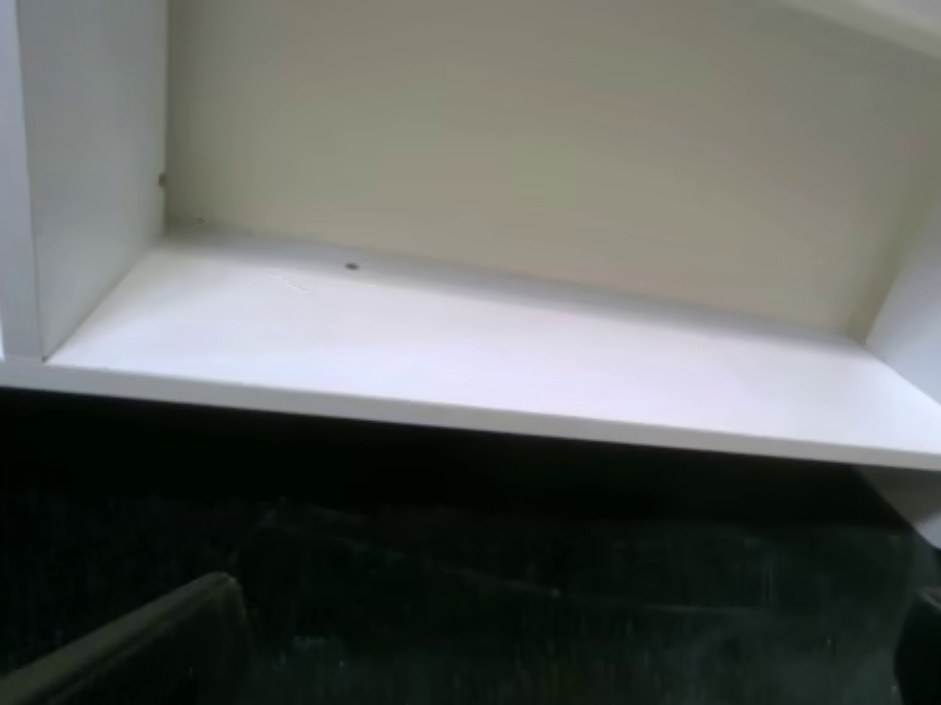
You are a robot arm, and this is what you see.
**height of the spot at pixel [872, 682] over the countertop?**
0.000 meters

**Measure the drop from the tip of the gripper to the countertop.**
0.177 meters

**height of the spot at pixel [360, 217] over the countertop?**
0.111 meters

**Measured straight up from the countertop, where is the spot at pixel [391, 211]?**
0.118 meters

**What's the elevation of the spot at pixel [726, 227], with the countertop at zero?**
0.153 meters

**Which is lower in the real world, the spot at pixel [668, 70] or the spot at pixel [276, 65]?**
the spot at pixel [276, 65]

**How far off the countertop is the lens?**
0.246 meters

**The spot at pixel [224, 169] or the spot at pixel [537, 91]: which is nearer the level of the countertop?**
the spot at pixel [224, 169]

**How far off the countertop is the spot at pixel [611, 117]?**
0.211 meters

